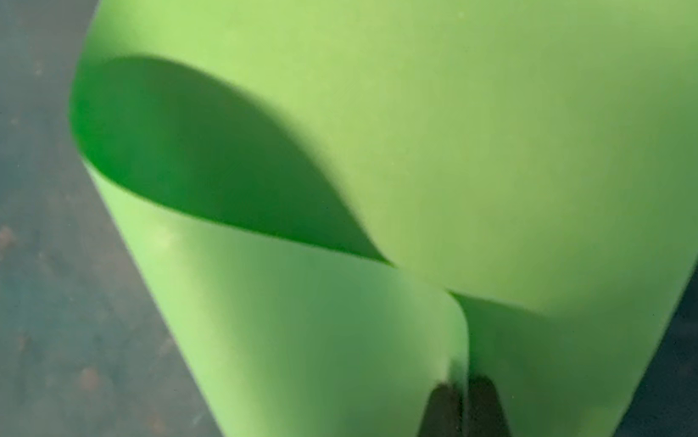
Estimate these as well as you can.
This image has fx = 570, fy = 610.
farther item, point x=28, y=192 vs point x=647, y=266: Point x=28, y=192
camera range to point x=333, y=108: 9.0cm
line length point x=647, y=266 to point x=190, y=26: 8.0cm
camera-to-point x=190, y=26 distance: 9.4cm
